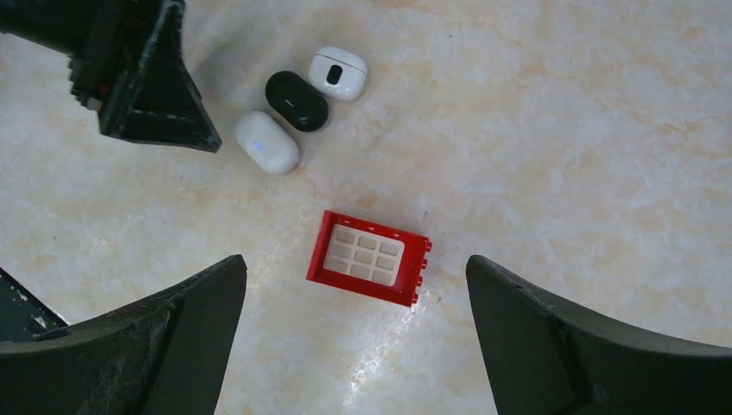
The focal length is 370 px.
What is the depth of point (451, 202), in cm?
36.8
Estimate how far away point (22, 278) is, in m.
0.358
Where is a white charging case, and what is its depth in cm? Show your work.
Location: (339, 71)
Opposite edges: (311, 63), (365, 84)
Span in the image = √((365 − 311)² + (84 − 63)²) = 58 px
True span ≈ 5.5 cm
Distance from the camera = focal length × true span ÷ span in the image = 370 × 5.5 ÷ 58 = 35.1 cm
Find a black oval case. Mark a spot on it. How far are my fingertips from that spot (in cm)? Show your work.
Where the fingertips would meet: pixel (356, 261), depth ≈ 14.9 cm
Black oval case: pixel (296, 99), depth ≈ 34.7 cm
Ahead = object depth − fingertip depth = 34.7 − 14.9 = 19.8 cm
Right of the fingertips ≈ -6.1 cm
Down from the fingertips ≈ -12.3 cm
Straight-line distance = √(ahead² + right² + down²) = √(19.8² + (-6.1)² + (-12.3)²) = 24.1 cm
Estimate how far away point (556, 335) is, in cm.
8.1
